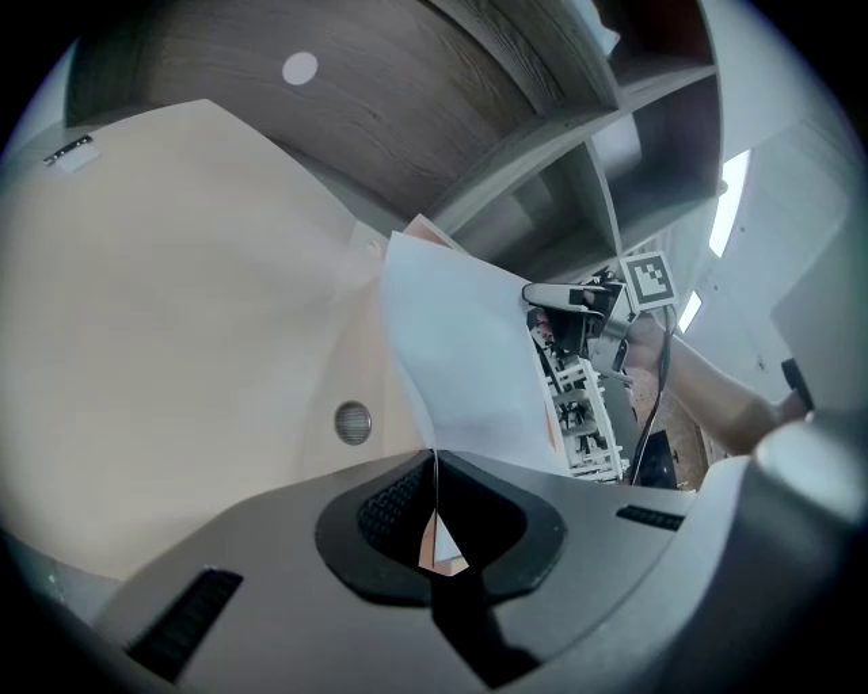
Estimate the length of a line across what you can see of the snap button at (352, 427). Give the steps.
Physical size ≈ 2.8 cm
Opposite edges: (352, 401), (352, 445)
Apparent size = 445 - 401 = 44 px
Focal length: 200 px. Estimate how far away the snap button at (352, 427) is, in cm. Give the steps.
Depth = focal length · physical size / apparent size = 200 · 2.8 / 44 = 12.7 cm
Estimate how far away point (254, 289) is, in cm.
10.2
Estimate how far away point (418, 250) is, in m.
0.20
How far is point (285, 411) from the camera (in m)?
0.10
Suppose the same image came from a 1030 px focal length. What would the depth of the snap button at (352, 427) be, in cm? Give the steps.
Depth = focal length · physical size / apparent size = 1030 · 2.8 / 44 = 65.5 cm
